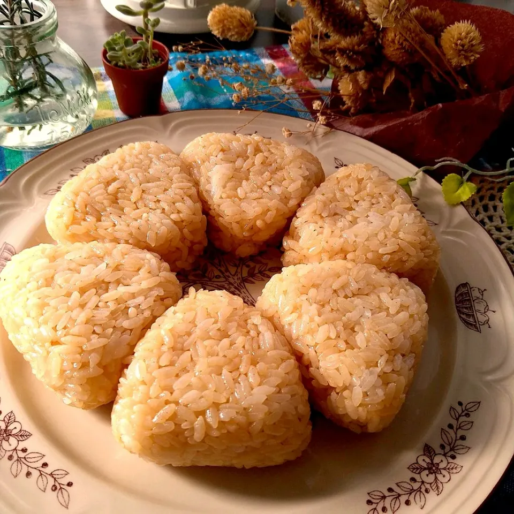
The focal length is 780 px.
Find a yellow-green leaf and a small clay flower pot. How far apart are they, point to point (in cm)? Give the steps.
Yellow-green leaf: at (456, 189), depth ≈ 43.7 cm
Small clay flower pot: at (138, 83), depth ≈ 48.9 cm
Difference across the image ≈ 19.8 cm
Depth difference = 48.9 - 43.7 = 5.2 cm
Straight-line distance = √(difference across the image² + depth difference²) = √(19.8² + 5.2²) = 20.5 cm
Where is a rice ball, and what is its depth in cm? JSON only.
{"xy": [213, 388], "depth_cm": 33.7}
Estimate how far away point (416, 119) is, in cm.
46.6
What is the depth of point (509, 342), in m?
0.386
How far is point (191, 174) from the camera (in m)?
0.420
